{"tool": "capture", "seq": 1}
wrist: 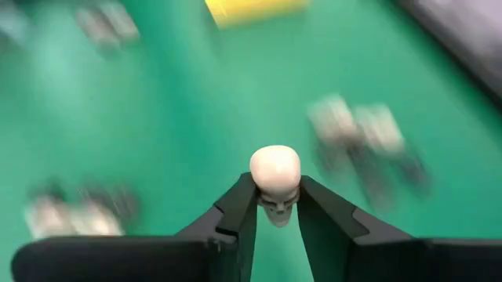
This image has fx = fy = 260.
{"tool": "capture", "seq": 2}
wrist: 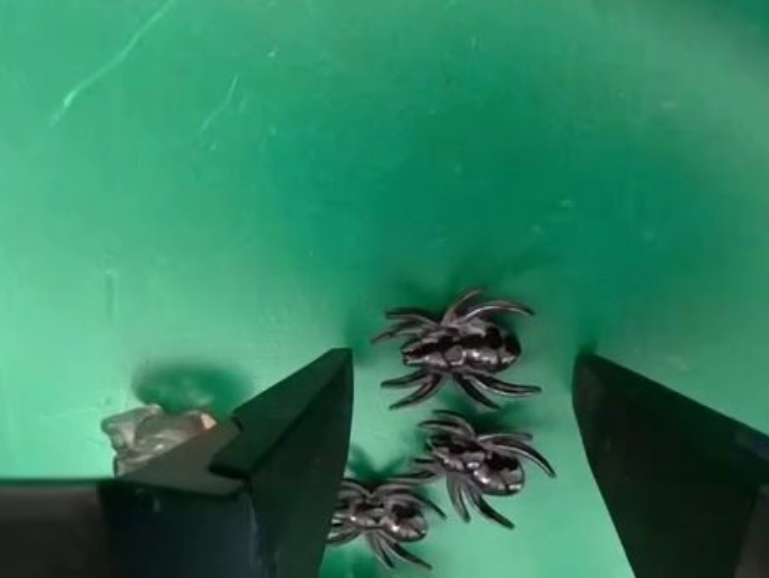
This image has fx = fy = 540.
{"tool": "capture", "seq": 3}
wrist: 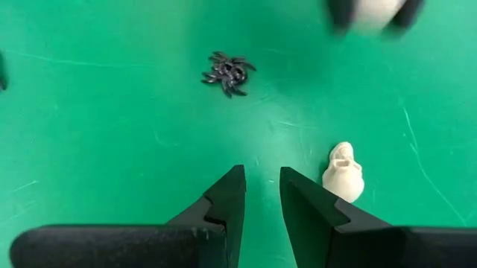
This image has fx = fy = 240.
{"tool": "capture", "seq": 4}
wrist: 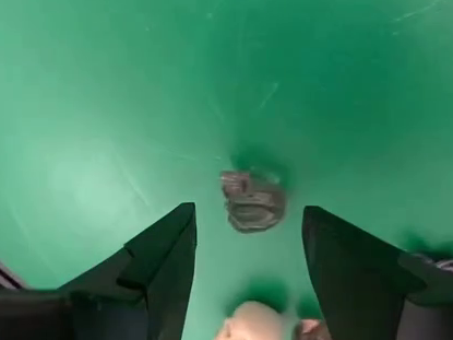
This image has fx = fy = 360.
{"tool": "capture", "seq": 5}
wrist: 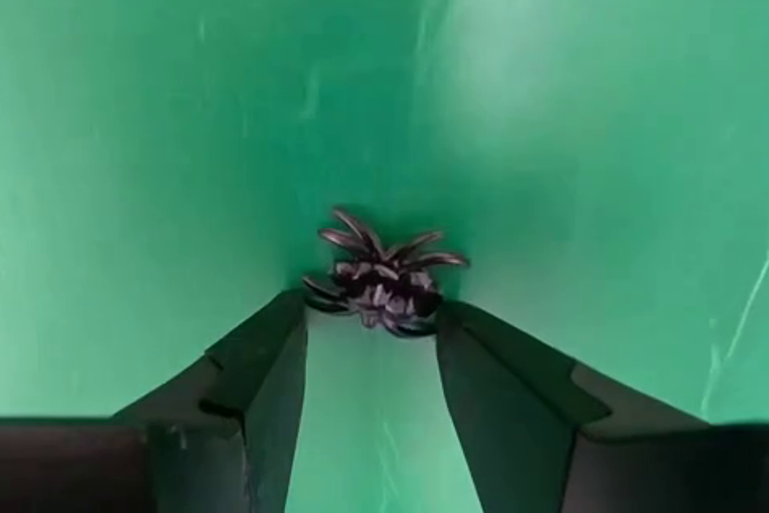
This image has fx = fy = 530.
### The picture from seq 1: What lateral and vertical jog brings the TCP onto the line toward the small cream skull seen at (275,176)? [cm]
left by 0.3 cm and up by 1.2 cm

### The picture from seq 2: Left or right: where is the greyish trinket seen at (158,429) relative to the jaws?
left

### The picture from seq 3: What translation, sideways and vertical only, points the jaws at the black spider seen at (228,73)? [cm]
left by 1.9 cm and up by 3.9 cm

